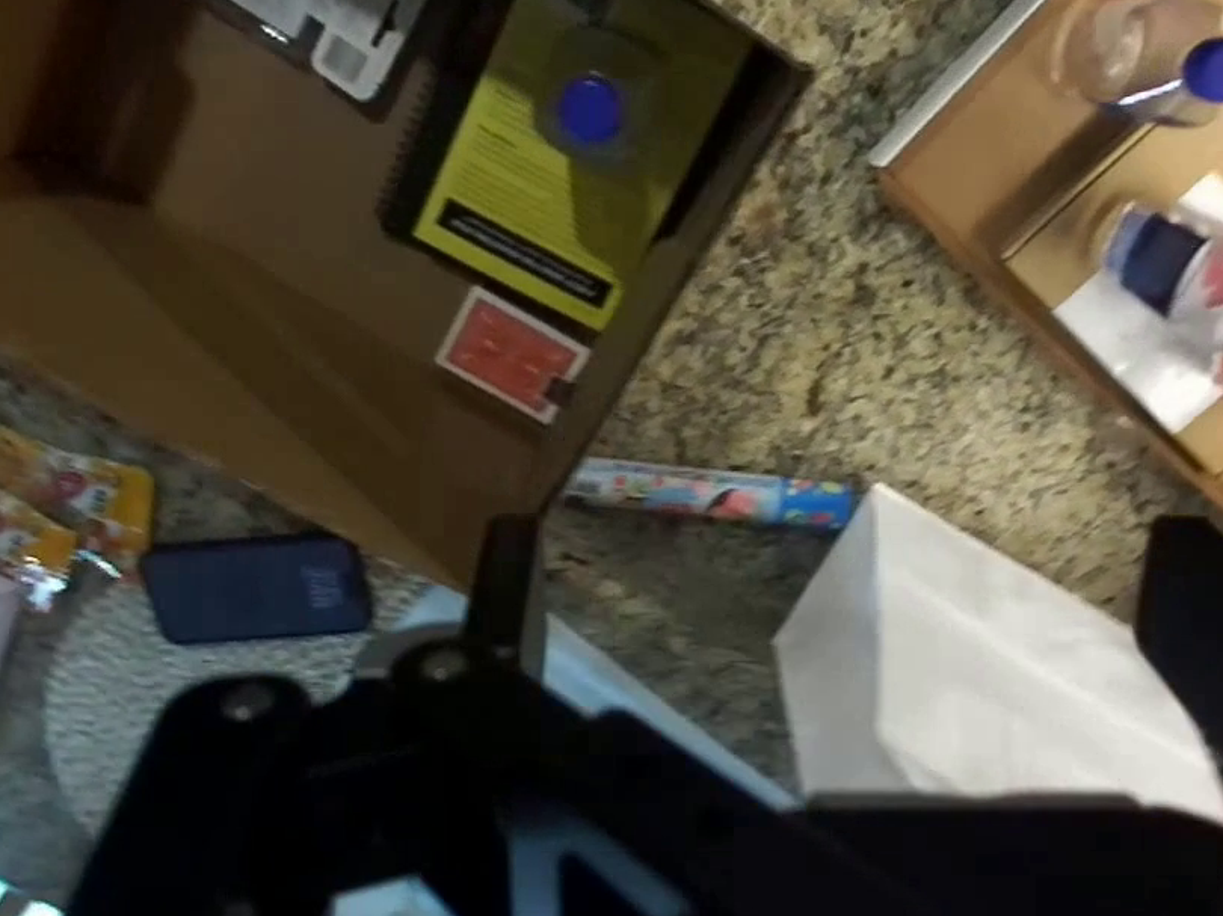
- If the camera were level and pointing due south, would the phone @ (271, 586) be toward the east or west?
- east
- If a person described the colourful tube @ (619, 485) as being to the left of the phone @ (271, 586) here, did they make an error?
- yes
